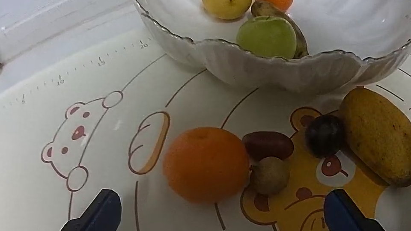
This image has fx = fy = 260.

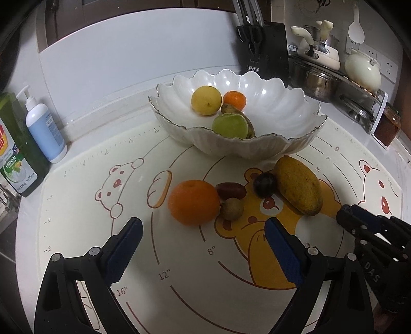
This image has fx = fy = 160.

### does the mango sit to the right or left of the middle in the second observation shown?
right

